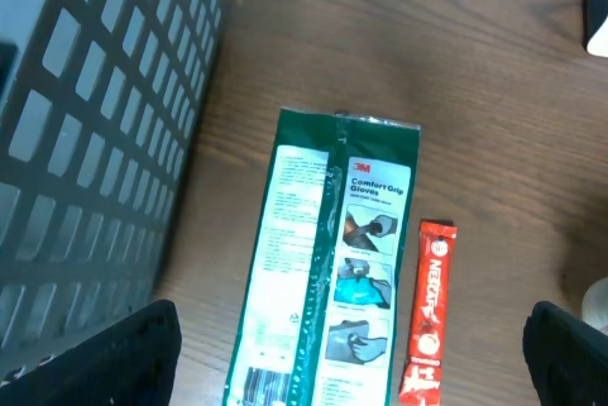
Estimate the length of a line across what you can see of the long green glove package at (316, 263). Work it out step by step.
True size ≈ 13.1 cm
Edge pixels: (253, 256), (399, 273)
Apparent size = √((399 - 253)² + (273 - 256)²) = 147 px
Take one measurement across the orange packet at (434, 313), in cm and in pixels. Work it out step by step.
True size ≈ 2.8 cm
Edge pixels: (414, 312), (445, 315)
Apparent size = √((445 - 414)² + (315 - 312)²) = 31 px
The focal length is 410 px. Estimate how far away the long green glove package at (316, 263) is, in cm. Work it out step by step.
Distance = focal length × true size / apparent size = 410 × 13.1 / 147 = 36.5 cm
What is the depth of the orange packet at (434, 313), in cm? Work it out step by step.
Distance = focal length × true size / apparent size = 410 × 2.8 / 31 = 37.0 cm
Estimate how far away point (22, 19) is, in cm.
14.1
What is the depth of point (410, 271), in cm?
37.5
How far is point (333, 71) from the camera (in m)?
0.422
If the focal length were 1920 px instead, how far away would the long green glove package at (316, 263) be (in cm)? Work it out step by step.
Distance = focal length × true size / apparent size = 1920 × 13.1 / 147 = 171.1 cm
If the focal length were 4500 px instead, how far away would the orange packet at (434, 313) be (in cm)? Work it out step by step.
Distance = focal length × true size / apparent size = 4500 × 2.8 / 31 = 406.5 cm
